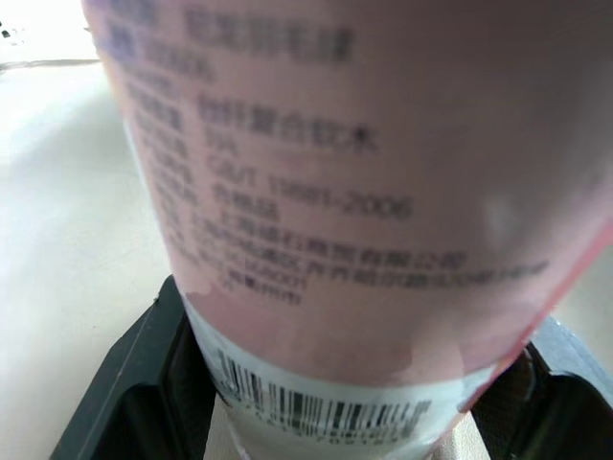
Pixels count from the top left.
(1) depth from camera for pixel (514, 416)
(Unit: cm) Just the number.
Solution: 6.3
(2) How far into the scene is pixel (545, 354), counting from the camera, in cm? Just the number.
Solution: 5.9
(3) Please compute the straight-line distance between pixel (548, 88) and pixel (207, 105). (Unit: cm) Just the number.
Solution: 3.4
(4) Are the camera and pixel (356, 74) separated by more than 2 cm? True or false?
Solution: true
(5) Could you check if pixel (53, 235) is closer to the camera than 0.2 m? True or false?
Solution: true
